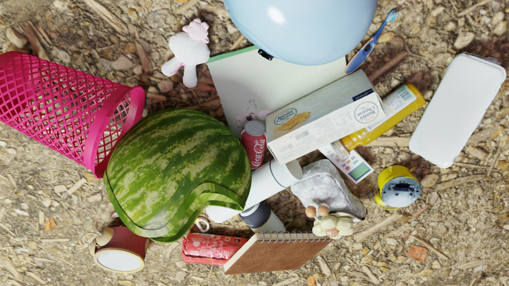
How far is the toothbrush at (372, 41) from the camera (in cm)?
64.8
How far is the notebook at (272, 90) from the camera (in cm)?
70.3
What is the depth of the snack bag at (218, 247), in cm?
89.3
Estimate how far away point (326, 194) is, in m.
0.721
